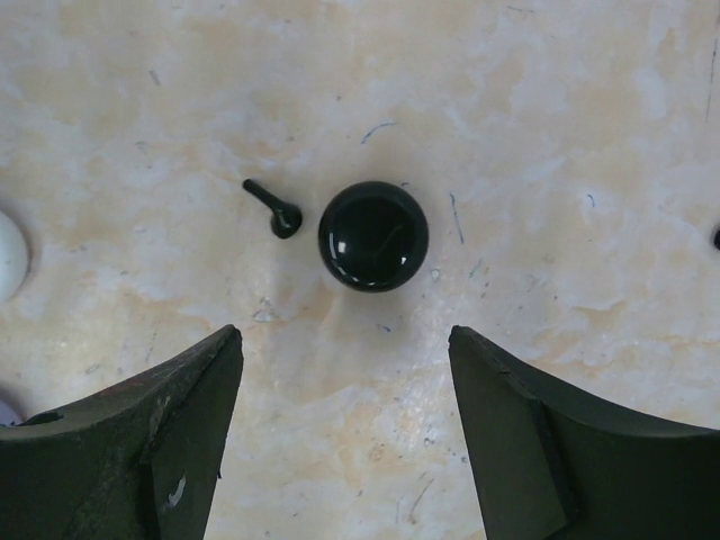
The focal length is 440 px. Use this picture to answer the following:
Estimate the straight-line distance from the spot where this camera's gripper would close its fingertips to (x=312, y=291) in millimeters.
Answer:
64

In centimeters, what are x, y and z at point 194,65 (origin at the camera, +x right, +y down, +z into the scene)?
(-7.5, -9.4, 19.8)

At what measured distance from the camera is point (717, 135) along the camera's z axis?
0.21 m

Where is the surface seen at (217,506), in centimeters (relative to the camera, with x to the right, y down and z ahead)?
(-7.1, 11.6, 21.7)

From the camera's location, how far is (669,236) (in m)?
0.21

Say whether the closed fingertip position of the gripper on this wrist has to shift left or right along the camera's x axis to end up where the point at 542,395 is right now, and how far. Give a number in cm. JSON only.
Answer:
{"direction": "right", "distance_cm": 4.0}

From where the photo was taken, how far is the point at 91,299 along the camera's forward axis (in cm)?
20.6

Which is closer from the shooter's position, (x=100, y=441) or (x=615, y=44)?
(x=100, y=441)

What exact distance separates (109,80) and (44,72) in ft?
0.10

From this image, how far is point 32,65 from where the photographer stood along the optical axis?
19.6 cm

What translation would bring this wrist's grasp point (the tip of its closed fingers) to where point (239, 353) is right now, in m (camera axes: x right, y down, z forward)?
(-0.037, 0.007, -0.002)

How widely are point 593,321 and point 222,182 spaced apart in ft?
0.62

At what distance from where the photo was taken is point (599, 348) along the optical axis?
0.22 meters

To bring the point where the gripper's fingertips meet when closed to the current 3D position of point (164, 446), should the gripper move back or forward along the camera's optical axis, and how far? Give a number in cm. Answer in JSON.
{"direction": "back", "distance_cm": 6.3}

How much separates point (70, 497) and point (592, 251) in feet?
0.72

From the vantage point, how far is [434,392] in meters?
0.22

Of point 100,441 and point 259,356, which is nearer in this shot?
point 100,441

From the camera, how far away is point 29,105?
0.20m

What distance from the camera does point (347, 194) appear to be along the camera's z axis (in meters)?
0.19

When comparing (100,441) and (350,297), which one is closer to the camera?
(100,441)

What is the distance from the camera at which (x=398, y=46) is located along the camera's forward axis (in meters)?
0.20

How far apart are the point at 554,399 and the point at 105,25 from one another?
9.12 inches

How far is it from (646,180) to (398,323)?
13.8cm

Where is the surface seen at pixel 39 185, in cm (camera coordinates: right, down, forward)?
(-14.7, -4.1, 20.0)
